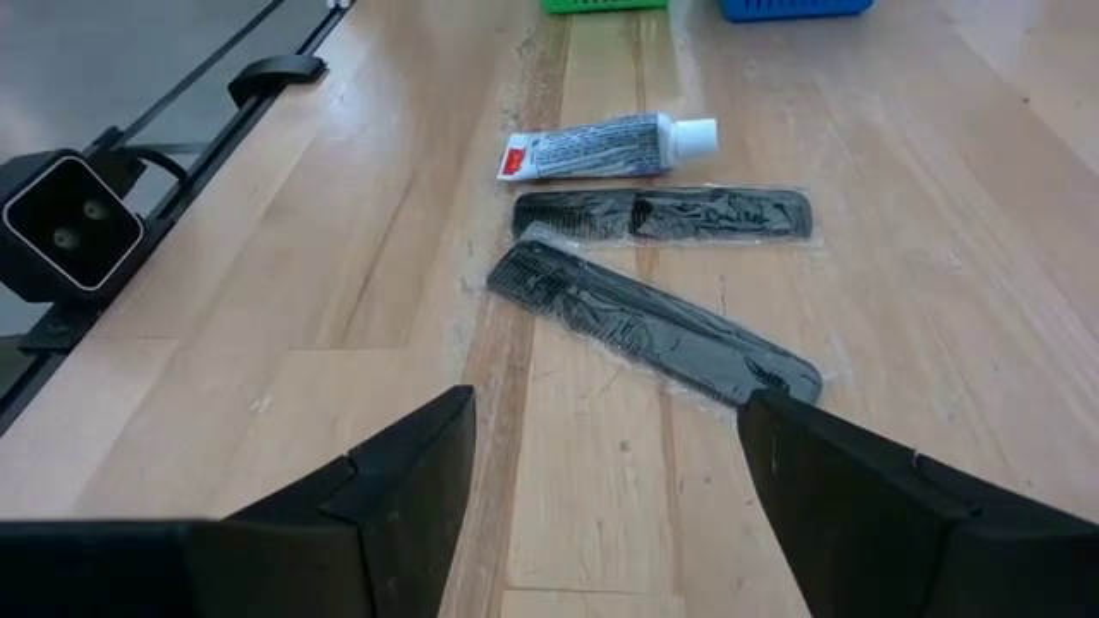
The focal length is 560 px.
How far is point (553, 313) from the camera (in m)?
0.209
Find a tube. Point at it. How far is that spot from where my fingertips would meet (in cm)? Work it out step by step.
Where the fingertips would meet: pixel (603, 409), depth ~ 10.9 cm
Tube: pixel (639, 145), depth ~ 24.5 cm
Forward = object depth - fingertip depth = 24.5 - 10.9 = 13.6 cm
Right of the fingertips ~ 2.9 cm
Down from the fingertips ~ -9.2 cm
Total distance = sqrt(forward**2 + right**2 + down**2) = sqrt(13.6**2 + 2.9**2 + (-9.2)**2) = 16.7 cm
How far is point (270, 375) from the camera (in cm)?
20.2
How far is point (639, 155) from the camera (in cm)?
24.7
